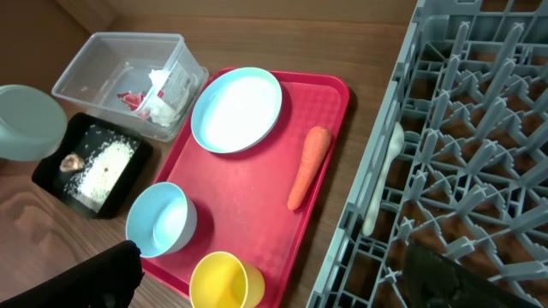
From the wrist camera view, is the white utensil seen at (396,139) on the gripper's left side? no
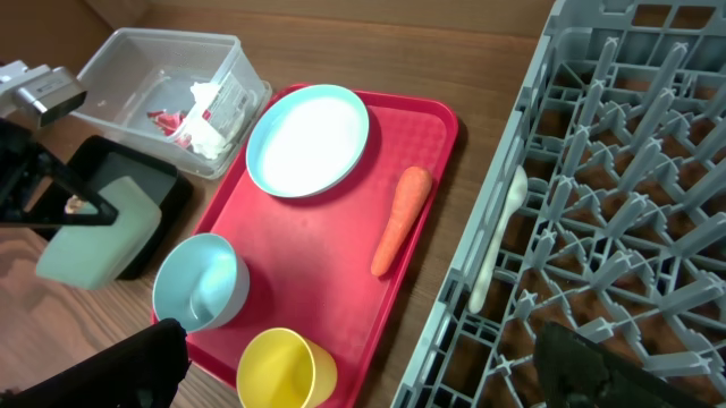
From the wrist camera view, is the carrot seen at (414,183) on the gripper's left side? no
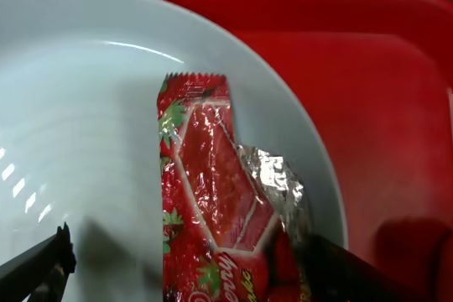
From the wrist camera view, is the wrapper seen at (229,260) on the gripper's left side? no
